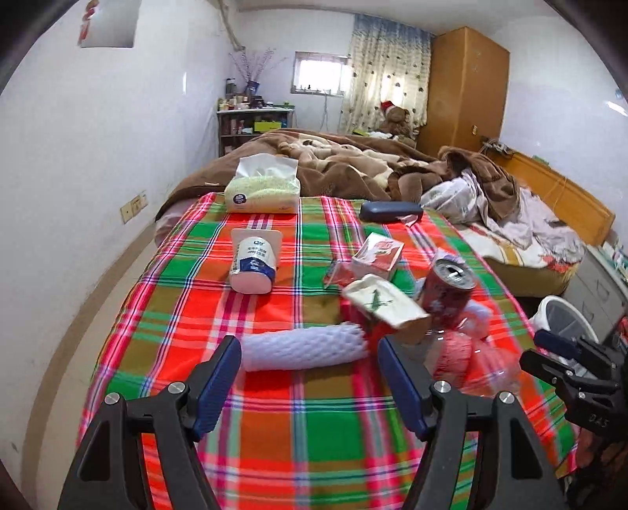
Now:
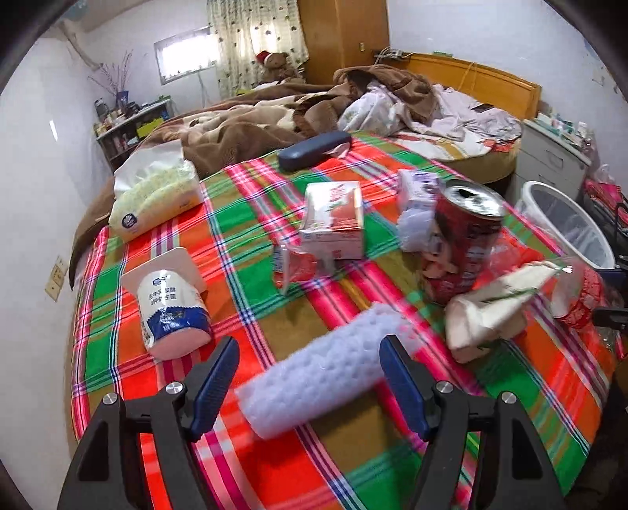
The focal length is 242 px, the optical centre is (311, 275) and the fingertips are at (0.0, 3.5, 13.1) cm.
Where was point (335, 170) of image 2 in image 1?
[398, 232]
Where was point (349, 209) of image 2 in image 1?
[389, 258]
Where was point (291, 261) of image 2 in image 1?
[339, 272]
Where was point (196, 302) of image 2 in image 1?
[273, 266]
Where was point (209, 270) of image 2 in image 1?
[285, 257]
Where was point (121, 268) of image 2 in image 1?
[219, 226]
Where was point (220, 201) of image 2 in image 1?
[309, 218]
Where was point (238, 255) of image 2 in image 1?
[307, 257]
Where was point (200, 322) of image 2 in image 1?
[271, 278]
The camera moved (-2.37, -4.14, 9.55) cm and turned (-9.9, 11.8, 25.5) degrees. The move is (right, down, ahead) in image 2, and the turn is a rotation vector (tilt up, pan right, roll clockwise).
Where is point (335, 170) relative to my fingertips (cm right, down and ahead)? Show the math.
Match in image 1: (398, 232)
Lens distortion: too large to triangulate
Depth ≈ 32.1 cm
Right of the camera ≈ 3.4 cm
Down from the camera ≈ -15.0 cm
Offset = (right, down, depth) − fingertips = (3.4, -15.0, 32.1) − (0.0, 3.5, 13.1) = (3.4, -18.5, 19.0) cm
Would the fingertips close on that exact spot? no
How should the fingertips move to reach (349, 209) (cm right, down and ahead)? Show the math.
Match in image 1: (389, 258)
Lens distortion: too large to triangulate
Depth ≈ 19.7 cm
Right of the camera ≈ 3.2 cm
Down from the camera ≈ -5.5 cm
Offset = (right, down, depth) − fingertips = (3.2, -5.5, 19.7) − (0.0, 3.5, 13.1) = (3.2, -9.0, 6.6) cm
Would the fingertips close on that exact spot? no
